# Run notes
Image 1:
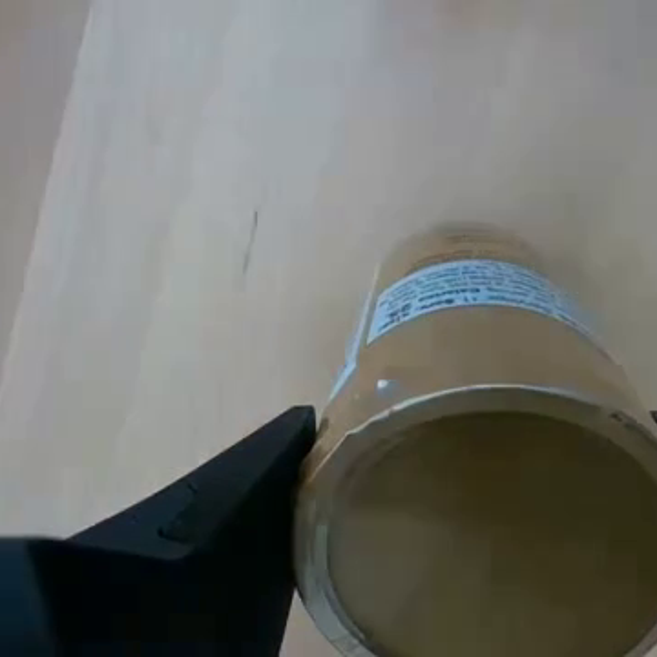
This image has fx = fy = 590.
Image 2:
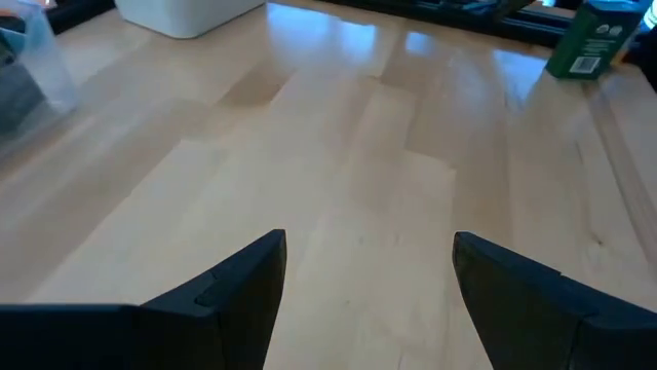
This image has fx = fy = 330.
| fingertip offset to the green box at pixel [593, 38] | 0.281 m right, 0.088 m up and 0.306 m forward |
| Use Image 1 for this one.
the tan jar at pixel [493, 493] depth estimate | 0.087 m |
